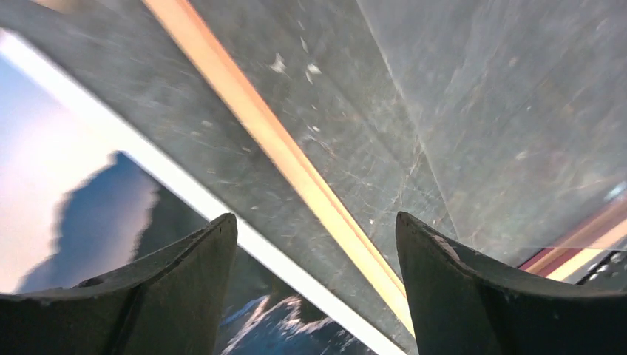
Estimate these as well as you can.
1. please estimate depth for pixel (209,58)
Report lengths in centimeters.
21.5 centimeters
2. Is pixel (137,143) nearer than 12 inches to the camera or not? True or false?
true
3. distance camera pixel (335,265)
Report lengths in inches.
10.6 inches
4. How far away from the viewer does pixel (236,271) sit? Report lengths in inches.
10.0 inches
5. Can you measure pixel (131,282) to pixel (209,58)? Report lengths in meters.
0.180 meters
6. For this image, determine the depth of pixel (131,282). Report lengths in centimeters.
7.2 centimeters
